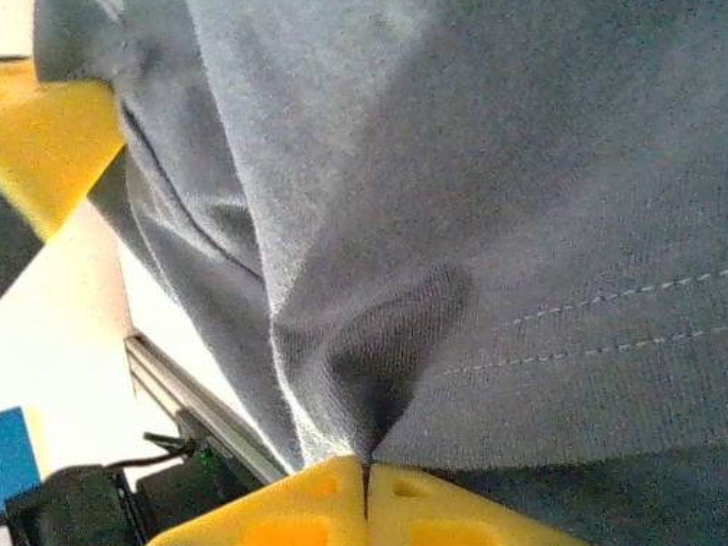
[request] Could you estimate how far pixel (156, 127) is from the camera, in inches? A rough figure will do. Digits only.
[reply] 6
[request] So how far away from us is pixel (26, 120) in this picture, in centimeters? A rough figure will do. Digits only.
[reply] 13
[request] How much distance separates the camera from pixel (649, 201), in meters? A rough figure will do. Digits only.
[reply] 0.07
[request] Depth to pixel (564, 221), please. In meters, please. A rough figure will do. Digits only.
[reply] 0.08
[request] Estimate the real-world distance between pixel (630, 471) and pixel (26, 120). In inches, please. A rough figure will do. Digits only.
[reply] 6
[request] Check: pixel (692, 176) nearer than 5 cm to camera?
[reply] No
